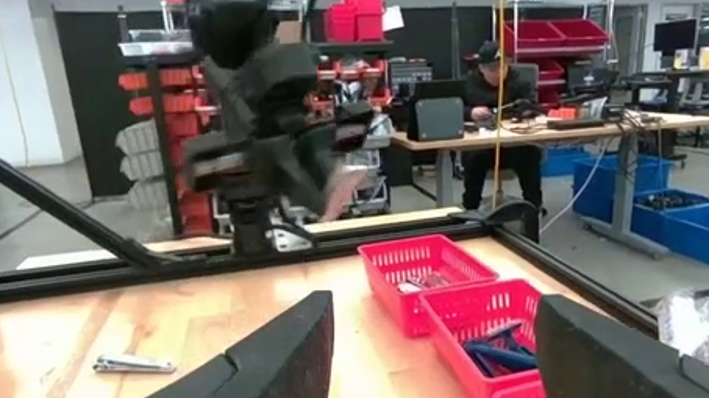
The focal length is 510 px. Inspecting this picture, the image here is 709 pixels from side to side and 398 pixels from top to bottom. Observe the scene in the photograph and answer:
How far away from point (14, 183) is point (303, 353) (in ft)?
2.246

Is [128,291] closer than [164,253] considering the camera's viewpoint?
Yes

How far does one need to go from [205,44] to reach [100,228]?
0.332 m

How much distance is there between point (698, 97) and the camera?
495.9cm

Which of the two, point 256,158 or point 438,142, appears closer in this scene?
point 256,158

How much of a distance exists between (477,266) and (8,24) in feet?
17.879

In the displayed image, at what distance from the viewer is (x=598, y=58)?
15.570ft

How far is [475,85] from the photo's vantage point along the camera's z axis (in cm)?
247.2

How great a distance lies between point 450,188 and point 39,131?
406.2 centimetres

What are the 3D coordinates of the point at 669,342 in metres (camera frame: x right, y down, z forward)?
(0.224, 0.102, 0.340)

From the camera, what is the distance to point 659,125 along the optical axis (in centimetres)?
253.9

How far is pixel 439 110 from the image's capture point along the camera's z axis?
2.280 m

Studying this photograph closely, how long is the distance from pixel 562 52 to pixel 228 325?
4.829 metres

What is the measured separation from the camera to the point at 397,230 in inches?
31.83

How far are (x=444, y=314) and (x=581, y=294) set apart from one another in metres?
0.201

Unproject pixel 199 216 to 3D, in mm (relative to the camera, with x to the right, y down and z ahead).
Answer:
(-817, 94, 2714)

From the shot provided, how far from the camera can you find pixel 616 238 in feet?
9.880

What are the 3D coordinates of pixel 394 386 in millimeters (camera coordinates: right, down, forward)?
(35, 163, 428)

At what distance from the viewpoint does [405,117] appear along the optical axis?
240.6 centimetres

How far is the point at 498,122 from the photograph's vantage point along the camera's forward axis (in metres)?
2.335

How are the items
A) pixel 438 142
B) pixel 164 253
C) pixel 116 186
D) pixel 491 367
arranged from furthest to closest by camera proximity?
pixel 116 186, pixel 438 142, pixel 164 253, pixel 491 367

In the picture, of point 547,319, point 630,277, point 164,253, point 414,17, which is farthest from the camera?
point 414,17

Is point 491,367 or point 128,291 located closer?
point 491,367
